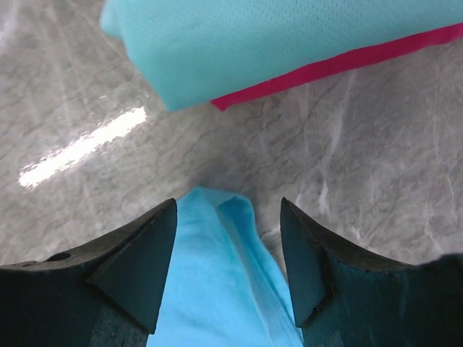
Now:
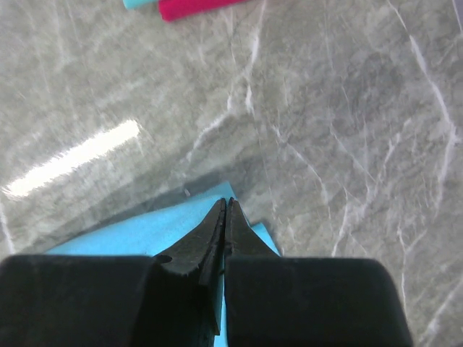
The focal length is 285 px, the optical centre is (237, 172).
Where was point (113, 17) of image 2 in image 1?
[143, 100]
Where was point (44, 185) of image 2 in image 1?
hidden
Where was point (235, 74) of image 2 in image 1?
[307, 168]
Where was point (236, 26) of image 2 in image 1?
[312, 106]
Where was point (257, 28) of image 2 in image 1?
[342, 107]
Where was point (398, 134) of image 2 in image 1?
out of view
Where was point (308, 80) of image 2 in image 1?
[403, 171]
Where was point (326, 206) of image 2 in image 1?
hidden
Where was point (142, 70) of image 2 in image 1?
[183, 167]
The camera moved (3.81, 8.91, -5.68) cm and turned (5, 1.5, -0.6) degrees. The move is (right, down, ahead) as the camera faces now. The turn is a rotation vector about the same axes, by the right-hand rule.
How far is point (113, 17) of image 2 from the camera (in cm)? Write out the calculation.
Same point in image 1: (143, 100)
Lens distortion: small
With the camera's turn undone = (143, 100) rotated by (-5, -1.5, 0.6) degrees = (137, 124)
Disparity in y = 124 − 17 = 107 px
Pixels from centre = 124 − 172 = -48 px
Depth = (focal length × move down − pixels from centre × move ahead) ÷ disparity = (285 × 8.91 − (-48) × (-5.68)) ÷ 107 = (2539.35 − 272.64) ÷ 107 = 2266.71 ÷ 107 = 21.2 cm
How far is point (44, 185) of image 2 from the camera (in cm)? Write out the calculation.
Same point in image 1: hidden, so can't triangulate
Depth ≈ 23.1 cm
